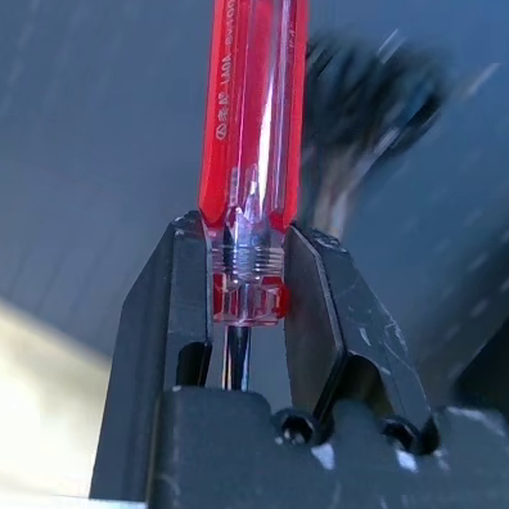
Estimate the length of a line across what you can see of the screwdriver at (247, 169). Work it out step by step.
Actual span ≈ 2.3 cm
Edge pixels: (202, 166), (298, 173)
Span in pixels = √((298 - 202)² + (173 - 166)²) = 96 px
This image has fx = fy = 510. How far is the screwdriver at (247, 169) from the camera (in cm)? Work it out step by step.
Depth = focal length × actual span / span in pixels = 510 × 2.3 / 96 = 12.2 cm
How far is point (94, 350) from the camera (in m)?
0.39
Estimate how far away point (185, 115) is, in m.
0.28
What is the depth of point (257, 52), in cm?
12.1
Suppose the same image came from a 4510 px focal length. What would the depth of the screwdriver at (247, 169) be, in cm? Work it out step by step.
Depth = focal length × actual span / span in pixels = 4510 × 2.3 / 96 = 108.1 cm
